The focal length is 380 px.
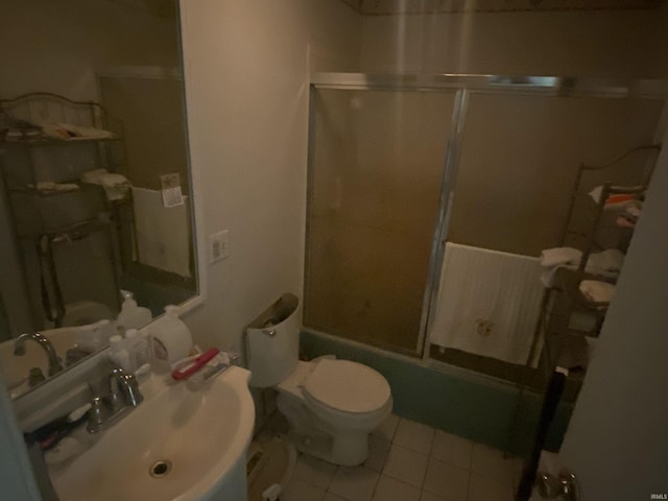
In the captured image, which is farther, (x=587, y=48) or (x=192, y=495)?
(x=587, y=48)

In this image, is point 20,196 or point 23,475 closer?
point 23,475

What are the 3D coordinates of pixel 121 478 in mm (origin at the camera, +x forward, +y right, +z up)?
(958, -542, -582)

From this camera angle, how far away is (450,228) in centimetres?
190

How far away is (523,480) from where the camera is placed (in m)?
1.31

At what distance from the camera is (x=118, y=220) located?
1.12 metres

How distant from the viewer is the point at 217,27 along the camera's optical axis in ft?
4.04

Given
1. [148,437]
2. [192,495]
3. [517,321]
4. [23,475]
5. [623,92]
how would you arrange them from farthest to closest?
[517,321], [623,92], [148,437], [192,495], [23,475]

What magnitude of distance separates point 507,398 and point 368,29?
2324 mm

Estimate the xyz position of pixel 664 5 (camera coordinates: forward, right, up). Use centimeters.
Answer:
(183, 161, 120)

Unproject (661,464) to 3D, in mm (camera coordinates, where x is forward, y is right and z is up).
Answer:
(471, 411, -269)

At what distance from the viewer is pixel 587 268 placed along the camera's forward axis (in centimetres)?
146

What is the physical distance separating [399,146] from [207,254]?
1.26m

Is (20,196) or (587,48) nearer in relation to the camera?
(20,196)

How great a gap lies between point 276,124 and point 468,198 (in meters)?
1.05

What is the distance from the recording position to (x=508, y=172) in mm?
1967

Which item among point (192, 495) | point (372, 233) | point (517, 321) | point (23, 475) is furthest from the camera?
point (372, 233)

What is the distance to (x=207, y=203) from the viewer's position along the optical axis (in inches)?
53.1

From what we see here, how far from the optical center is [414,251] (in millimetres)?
2207

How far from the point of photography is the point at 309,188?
205 centimetres

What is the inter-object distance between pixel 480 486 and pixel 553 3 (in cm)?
249

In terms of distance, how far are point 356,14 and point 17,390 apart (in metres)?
2.45

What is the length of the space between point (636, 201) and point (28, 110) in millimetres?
1767
